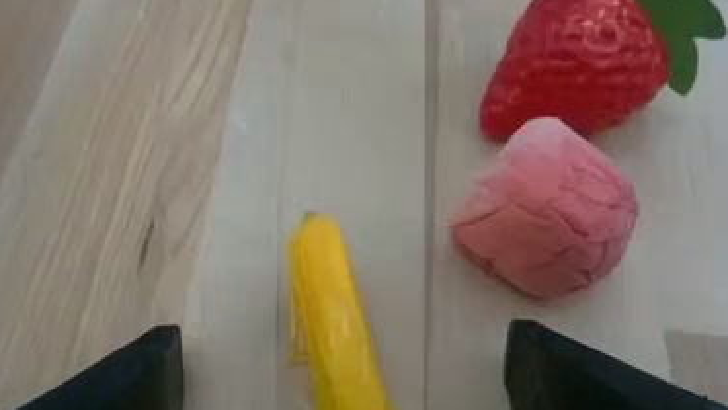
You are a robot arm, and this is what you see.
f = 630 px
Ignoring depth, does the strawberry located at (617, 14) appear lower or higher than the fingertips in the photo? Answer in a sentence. In the photo, the strawberry located at (617, 14) appears higher than the fingertips.
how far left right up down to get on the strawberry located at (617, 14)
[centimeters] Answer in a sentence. The sideways and vertical offset from the gripper's axis to the strawberry located at (617, 14) is 5.2 centimetres right and 5.5 centimetres up.
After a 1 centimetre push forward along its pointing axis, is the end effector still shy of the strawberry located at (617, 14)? yes
